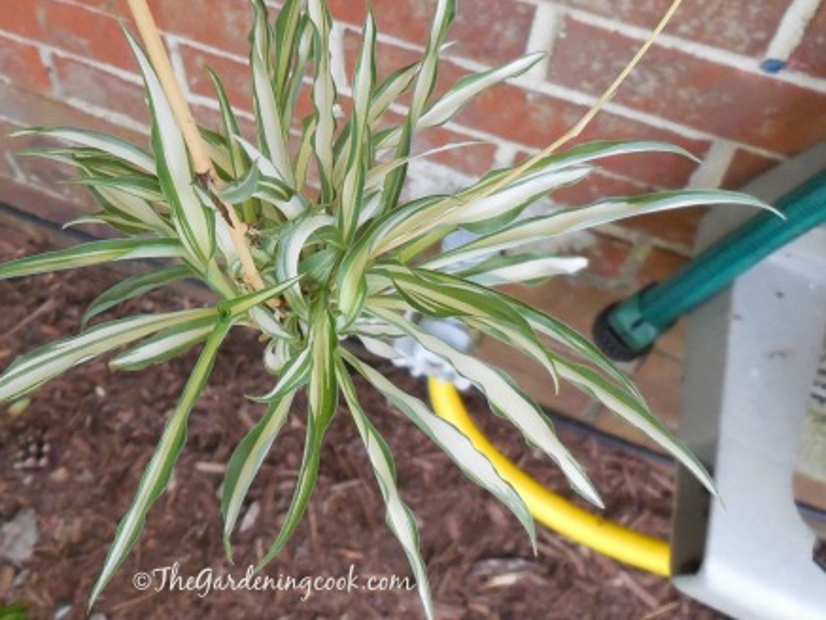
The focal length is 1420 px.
The green and white leaf at 588,222 and the yellow garden hose at 552,501: distance? Give it in cm.
26.1
Can you estimate how wide the yellow garden hose actually is? Give it in cm.
1.7
Which is closest to the camera between the yellow garden hose and the green and white leaf at 588,222?
green and white leaf
